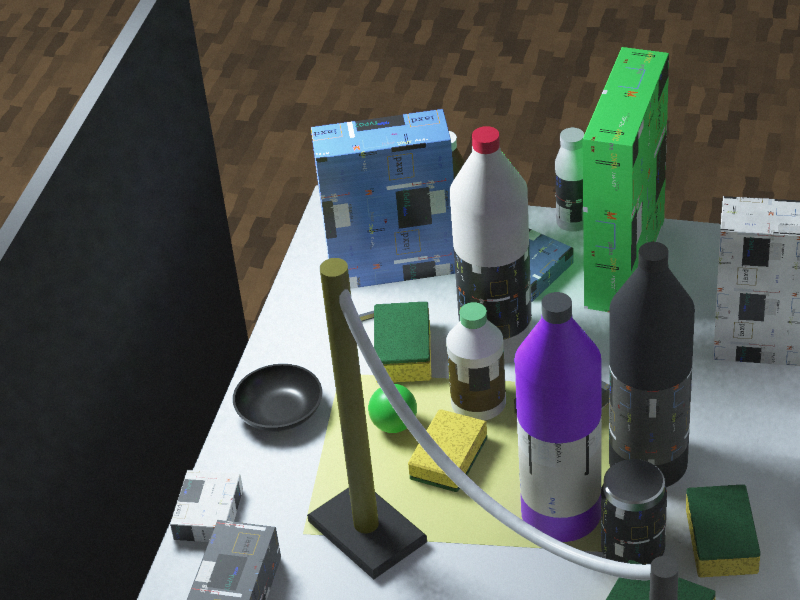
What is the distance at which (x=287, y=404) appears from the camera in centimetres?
218.9

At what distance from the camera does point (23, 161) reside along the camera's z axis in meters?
3.832

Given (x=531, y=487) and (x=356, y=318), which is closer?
(x=356, y=318)

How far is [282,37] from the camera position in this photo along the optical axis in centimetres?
410.4

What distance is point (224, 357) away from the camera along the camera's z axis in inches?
104.48

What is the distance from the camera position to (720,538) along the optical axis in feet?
6.400

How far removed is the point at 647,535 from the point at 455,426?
28.3cm

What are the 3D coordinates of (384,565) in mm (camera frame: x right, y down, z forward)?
(-17, 284, 1984)

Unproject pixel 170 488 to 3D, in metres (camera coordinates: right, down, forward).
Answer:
(-0.308, 0.253, 2.487)

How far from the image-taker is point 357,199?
224.7 cm

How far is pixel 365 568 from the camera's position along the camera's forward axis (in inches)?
78.23

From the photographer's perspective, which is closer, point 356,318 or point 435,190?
point 356,318

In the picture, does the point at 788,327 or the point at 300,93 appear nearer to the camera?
the point at 788,327

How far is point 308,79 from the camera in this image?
13.046 feet

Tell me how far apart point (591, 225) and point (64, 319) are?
622 mm

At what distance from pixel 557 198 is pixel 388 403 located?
42.0cm

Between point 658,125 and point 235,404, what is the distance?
0.607 metres
